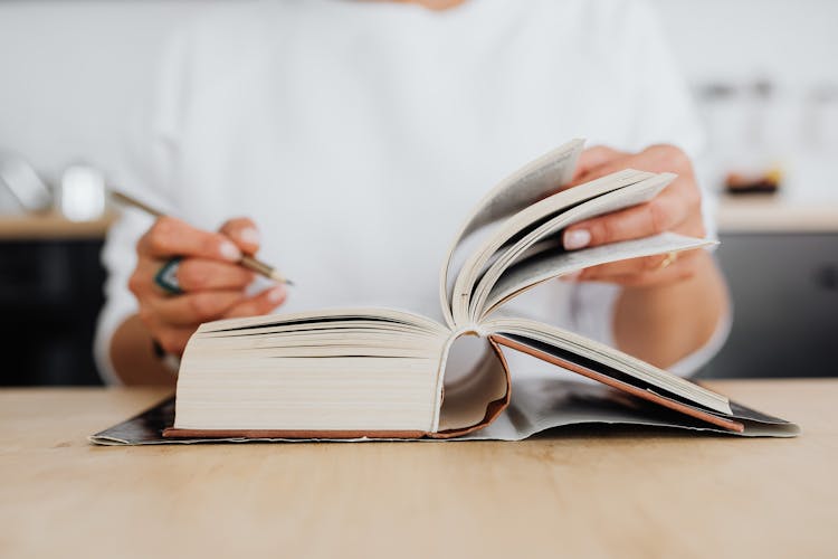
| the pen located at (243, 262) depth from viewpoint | 74.4 centimetres. |
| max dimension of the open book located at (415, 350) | 29.3 centimetres. |
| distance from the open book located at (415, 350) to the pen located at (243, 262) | 17.7 centimetres. |
